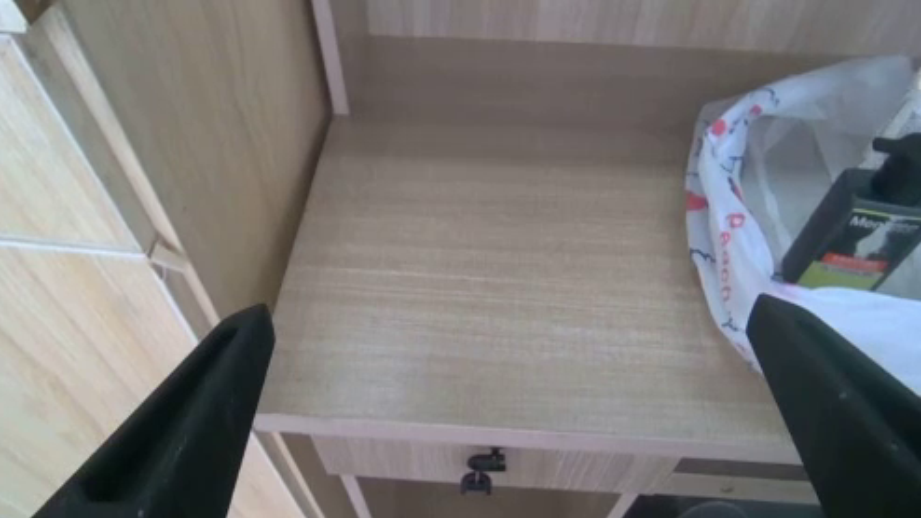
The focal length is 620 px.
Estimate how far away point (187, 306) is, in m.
0.398
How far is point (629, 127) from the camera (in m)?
0.588
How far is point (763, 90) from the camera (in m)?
0.512
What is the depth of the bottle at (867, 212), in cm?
43.4
